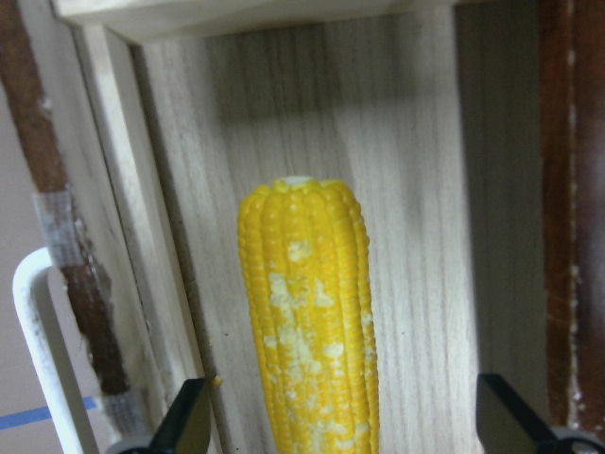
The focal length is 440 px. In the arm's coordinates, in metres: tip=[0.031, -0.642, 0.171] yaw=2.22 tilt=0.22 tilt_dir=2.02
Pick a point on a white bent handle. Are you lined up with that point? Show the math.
White bent handle: pixel (34, 306)
Spot straight below the gripper: (336, 382)
Gap right in the picture ≈ -0.106 m
Gap up in the picture ≈ 0.032 m
Picture right, in the arm's axes = (cos(yaw), sin(yaw)) = (cos(2.22), sin(2.22)) = (-0.605, 0.797)
Picture up, in the arm's axes = (-sin(yaw), cos(yaw)) = (-0.797, -0.605)
Move = gap right · picture right + gap up · picture up = -0.106 · (-0.605, 0.797) + 0.032 · (-0.797, -0.605) = (0.039, -0.104) m
Target = tip + move = (0.031, -0.642) + (0.039, -0.104) = (0.070, -0.746) m
Distance to move = √(0.039² + (-0.104)²) = 0.111 m
Lined up (within 0.02 m)? 0.111 ≥ 0.02, so no
